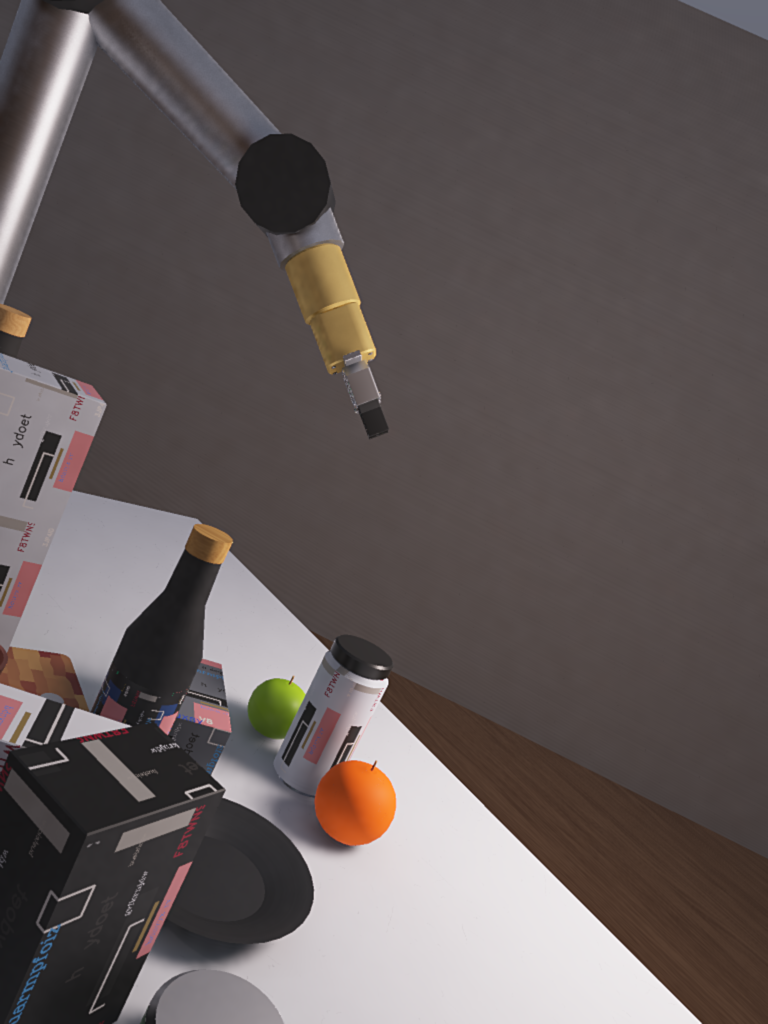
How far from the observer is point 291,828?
70.3 cm

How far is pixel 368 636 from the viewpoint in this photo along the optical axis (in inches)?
120.23

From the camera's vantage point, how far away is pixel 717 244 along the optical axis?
272.9cm

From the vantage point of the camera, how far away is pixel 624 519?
288.5cm

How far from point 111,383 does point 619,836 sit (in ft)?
7.851

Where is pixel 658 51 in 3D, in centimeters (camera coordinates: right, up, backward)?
(91.1, 152.8, -267.3)

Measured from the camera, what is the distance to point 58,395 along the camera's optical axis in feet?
1.923

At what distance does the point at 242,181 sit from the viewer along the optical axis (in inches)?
31.37

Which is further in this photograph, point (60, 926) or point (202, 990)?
point (202, 990)

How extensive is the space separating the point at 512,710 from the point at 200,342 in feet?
5.902

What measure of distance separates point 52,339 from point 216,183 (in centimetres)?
85.2

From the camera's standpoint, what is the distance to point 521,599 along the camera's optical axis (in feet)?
9.733

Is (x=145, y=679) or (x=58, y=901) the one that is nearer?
(x=58, y=901)

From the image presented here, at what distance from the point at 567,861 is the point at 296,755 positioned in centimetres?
180.5

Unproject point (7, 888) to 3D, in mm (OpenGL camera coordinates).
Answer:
(-175, -175, -375)

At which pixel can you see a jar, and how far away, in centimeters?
(333, 712), 73.9 centimeters

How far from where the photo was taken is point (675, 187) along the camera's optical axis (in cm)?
272.1

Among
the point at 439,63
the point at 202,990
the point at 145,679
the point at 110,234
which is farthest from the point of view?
the point at 110,234
